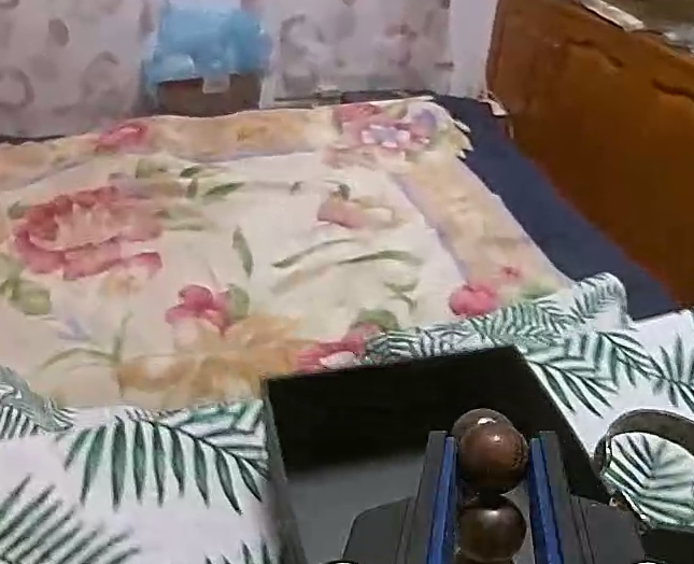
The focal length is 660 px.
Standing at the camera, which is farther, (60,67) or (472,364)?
(60,67)

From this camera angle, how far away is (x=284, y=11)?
6.390 ft

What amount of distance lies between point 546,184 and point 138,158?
0.804 m

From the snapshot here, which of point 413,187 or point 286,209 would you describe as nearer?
point 286,209

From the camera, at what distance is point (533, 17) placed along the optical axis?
1.959 m

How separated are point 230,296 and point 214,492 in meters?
0.607

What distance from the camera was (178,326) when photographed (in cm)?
84.6

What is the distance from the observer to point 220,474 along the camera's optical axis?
0.321 m

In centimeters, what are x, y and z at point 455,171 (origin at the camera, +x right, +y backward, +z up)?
(20.9, -127.2, 21.6)

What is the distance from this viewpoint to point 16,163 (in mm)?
1198

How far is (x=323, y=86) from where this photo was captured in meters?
2.102

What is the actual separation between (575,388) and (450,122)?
1.131 m

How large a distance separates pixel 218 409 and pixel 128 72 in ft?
5.941

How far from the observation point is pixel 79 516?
11.54 inches

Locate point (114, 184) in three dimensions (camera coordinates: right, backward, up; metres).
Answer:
(-0.434, -1.161, 0.175)

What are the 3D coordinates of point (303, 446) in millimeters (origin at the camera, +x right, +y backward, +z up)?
(-23, -317, -79)

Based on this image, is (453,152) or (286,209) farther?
(453,152)

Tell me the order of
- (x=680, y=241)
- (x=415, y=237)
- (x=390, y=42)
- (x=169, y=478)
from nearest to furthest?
(x=169, y=478) → (x=415, y=237) → (x=680, y=241) → (x=390, y=42)

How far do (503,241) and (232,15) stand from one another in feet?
4.160

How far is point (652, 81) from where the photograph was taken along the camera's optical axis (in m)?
1.502

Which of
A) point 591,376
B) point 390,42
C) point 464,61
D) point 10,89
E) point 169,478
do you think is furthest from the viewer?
point 464,61

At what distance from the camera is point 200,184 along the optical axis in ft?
3.828

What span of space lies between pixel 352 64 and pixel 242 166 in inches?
39.28
